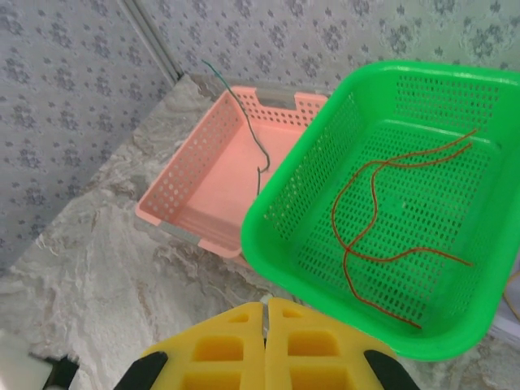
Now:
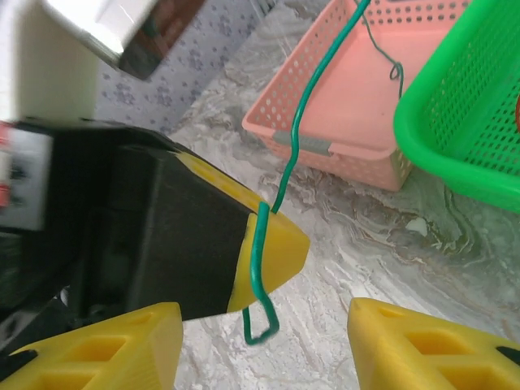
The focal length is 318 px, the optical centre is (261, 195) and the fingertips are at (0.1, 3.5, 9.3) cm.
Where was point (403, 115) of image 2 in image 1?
[247, 227]
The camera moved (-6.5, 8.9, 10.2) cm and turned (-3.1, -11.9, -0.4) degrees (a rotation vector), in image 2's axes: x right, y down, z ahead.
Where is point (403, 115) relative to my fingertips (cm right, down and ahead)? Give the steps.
Same point in image 1: (247, 227)
Lens distortion: small
Without the rotation = (247, 227) rotated by (3.1, 11.9, 0.4) degrees = (313, 210)
Parallax in y = 210 - 115 = 95 px
Pixels from centre = 210 - 195 = 15 px
Depth = (focal length * move down - pixels from centre * move ahead) / parallax = (318 * 8.9 - 15 * 10.2) / 95 = (2830.2 - 153) / 95 = 2677.2 / 95 = 28.2 cm
Right of the camera = (x - centre x) * depth / focal length = (403 - 261) * 28.2 / 318 = 12.6 cm
Down from the camera = (y - centre y) * depth / focal length = (115 - 195) * 28.2 / 318 = -7.1 cm
From the fingertips = (right, down, depth) - fingertips = (12.6, -7.1, 28.2) - (0.1, 3.5, 9.3) = (12.5, -10.6, 18.9) cm
Between the fingers? no
